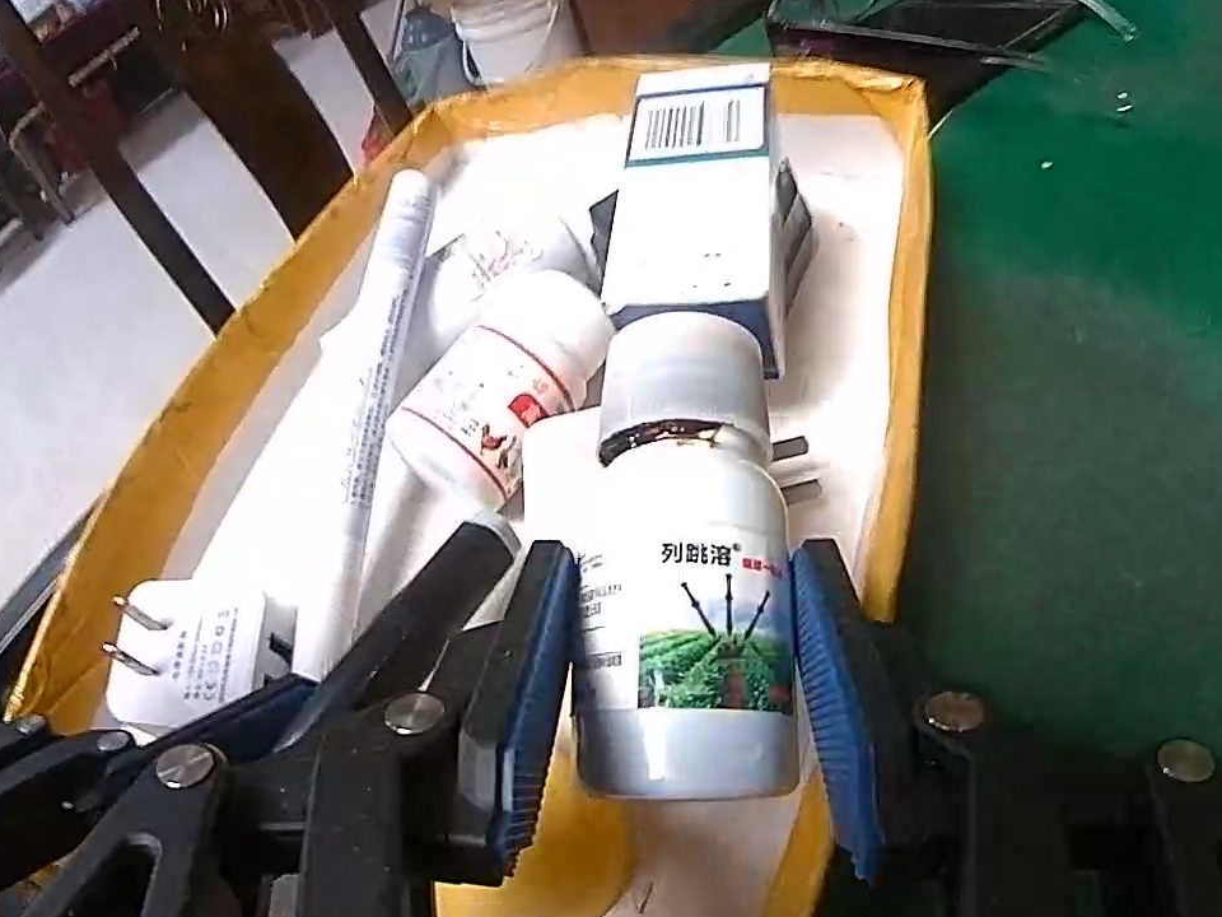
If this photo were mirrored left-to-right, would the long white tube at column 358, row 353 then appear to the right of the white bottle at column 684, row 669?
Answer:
yes
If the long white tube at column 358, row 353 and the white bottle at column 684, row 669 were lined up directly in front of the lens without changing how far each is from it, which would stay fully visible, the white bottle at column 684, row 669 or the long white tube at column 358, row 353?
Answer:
the white bottle
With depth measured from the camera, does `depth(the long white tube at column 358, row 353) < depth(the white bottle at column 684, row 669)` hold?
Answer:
no
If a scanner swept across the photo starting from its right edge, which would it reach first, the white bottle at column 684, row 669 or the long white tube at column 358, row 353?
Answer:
the white bottle
